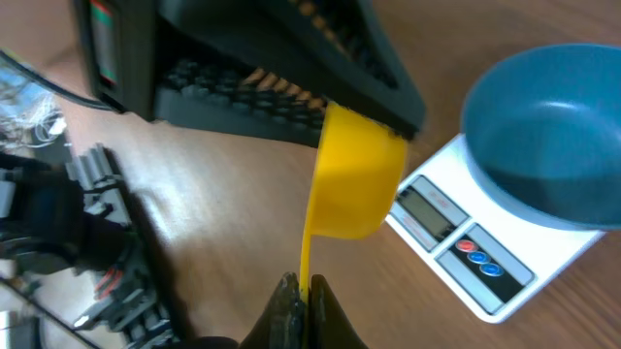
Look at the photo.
### If a tool sits on the left side of the red button at [464, 245] in the camera's view and pushes it sideways, will the red button at [464, 245] move away from the gripper?
yes

### For an arm entering from the left edge of the camera's view, which of the yellow scoop at [361, 156] or the red button at [464, 245] is first in line?
the yellow scoop

### Pulling a blind down over this picture from the top, which disappears first: the yellow scoop at [361, 156] or the red button at [464, 245]?
the yellow scoop

### Would the yellow scoop at [361, 156] need a longer hook than the red button at [464, 245] to pull it in to the camera?
no

### After rotating the image 180 degrees, would the yellow scoop at [361, 156] be shown higher than the red button at [464, 245]?
no

